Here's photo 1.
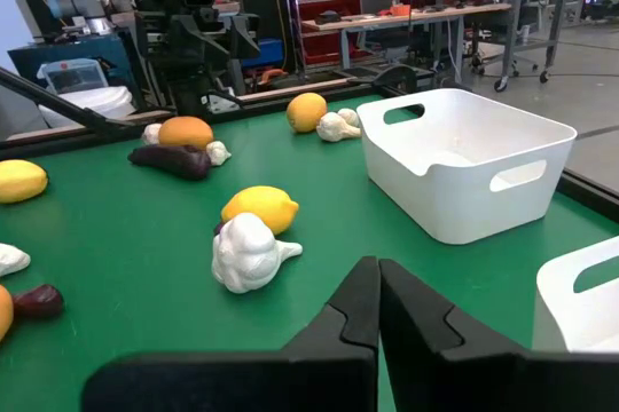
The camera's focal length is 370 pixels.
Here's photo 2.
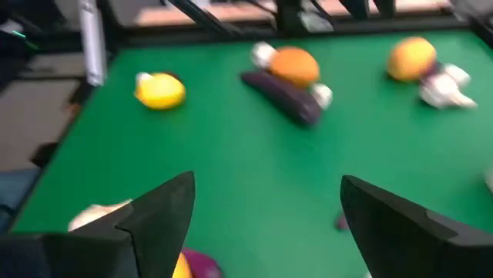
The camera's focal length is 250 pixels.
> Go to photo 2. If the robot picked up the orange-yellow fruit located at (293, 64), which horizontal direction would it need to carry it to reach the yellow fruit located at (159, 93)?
left
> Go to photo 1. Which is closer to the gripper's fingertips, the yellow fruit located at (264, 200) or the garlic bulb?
the yellow fruit
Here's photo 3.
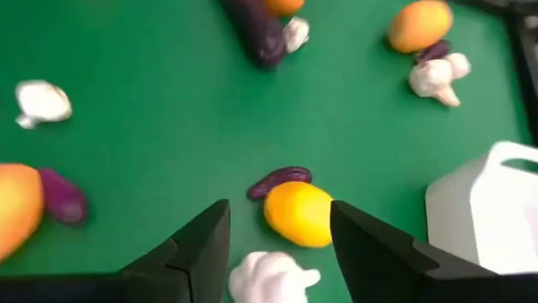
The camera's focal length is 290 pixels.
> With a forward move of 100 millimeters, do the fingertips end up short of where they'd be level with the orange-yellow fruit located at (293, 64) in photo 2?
yes
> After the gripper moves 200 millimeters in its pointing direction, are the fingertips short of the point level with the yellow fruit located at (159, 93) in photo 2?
yes
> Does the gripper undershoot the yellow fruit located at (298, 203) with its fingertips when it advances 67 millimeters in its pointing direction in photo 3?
yes
